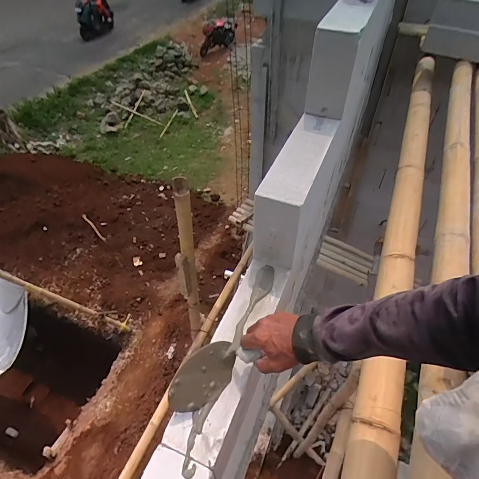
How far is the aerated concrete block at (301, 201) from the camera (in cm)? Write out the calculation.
Endpoints: (328, 118), (266, 263)
Actual size ≈ 38.4 cm
Size in pixels = √((328 − 266)² + (263 − 118)²) = 158 px
Focal length ≈ 340 px
Distance from the camera = focal length × actual size / size in pixels = 340 × 38.4 / 158 = 82.6 cm
